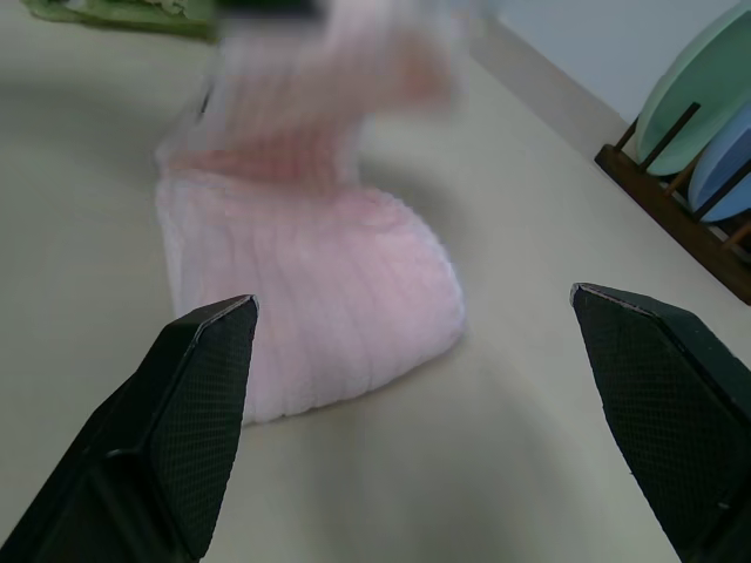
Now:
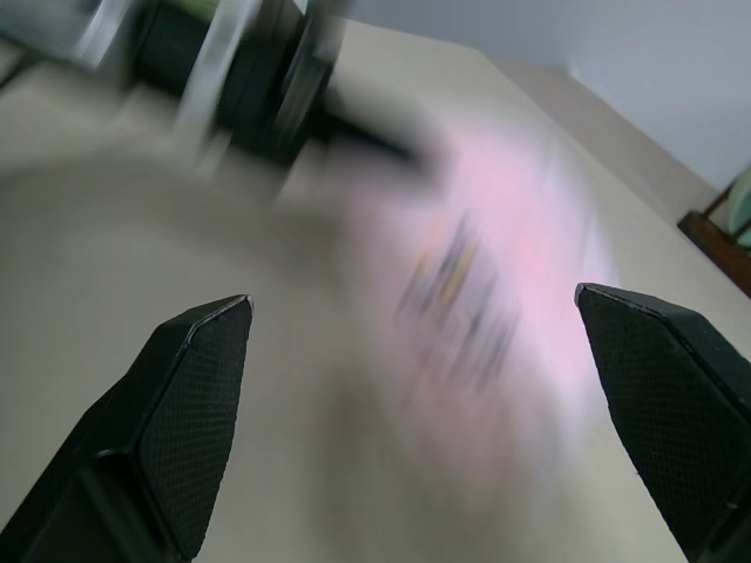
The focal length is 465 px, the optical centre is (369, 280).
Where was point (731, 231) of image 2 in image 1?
[640, 160]
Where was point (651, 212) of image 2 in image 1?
[569, 148]
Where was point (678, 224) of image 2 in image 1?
[595, 158]
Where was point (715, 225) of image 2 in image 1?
[626, 156]
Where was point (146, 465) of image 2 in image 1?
on the gripper
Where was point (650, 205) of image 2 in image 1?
[568, 142]
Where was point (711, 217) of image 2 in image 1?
[623, 149]
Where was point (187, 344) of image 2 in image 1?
on the gripper
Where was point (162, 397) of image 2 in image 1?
on the gripper
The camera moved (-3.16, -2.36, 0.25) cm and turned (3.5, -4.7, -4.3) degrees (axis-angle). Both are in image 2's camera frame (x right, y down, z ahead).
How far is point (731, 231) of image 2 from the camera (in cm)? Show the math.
In image 1: (640, 160)
Lens distortion: small
Corrected for the turn = (640, 160) rotated by (-3.5, 4.7, 4.3) degrees = (697, 207)
Disparity in x = 697 − 731 = -34 px
Pixels from centre = 697 − 369 = 328 px
Depth = (focal length × move right − pixels from centre × move ahead) / disparity = (465 × (-3.16) − 328 × 0.25) / (-34) = (-1469.4 − 82) / (-34) = -1551.4 / (-34) = 45.6 cm
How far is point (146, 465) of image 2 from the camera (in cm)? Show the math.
In image 1: it moves with the camera, so can't triangulate
Estimated depth ≈ 5.8 cm
